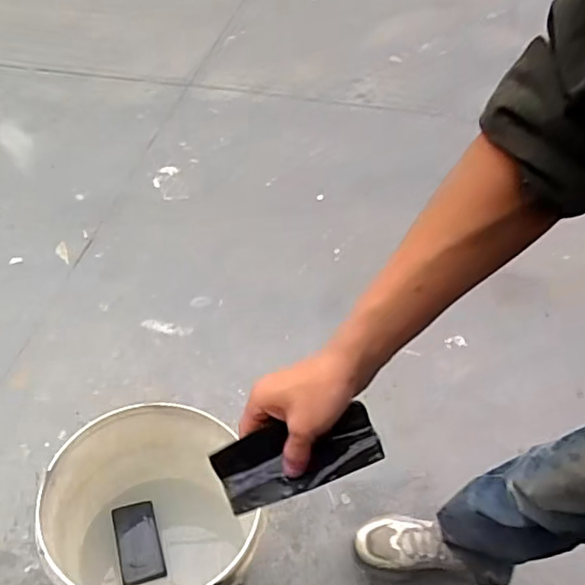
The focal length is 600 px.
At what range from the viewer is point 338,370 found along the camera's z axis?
1.485ft

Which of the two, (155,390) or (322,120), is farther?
(322,120)

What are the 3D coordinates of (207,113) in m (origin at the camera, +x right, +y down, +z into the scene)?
(-0.312, -0.632, 2.211)

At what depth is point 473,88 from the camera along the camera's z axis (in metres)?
2.243

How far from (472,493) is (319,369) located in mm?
574

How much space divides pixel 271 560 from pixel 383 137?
1.488m

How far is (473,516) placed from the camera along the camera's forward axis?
88.2 cm

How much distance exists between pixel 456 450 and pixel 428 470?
0.268ft

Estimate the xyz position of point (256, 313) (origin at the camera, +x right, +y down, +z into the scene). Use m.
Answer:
(-0.097, 0.058, 1.557)

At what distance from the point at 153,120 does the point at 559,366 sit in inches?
59.23

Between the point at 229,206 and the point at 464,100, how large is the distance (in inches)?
35.87

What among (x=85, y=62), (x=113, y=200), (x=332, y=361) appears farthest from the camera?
(x=85, y=62)

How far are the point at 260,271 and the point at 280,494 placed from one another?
1.226 m

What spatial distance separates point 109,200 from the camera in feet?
5.932

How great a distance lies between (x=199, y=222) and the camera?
5.905 ft

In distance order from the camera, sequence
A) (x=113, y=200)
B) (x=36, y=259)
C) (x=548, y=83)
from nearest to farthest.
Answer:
(x=548, y=83), (x=36, y=259), (x=113, y=200)

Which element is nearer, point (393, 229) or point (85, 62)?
point (393, 229)

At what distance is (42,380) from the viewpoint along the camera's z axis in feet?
4.345

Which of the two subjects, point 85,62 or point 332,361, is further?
point 85,62

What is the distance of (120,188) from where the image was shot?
184.1cm

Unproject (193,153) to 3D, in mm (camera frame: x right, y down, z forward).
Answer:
(-336, -454, 2029)

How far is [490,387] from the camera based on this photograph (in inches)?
56.06

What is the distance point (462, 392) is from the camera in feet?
4.596
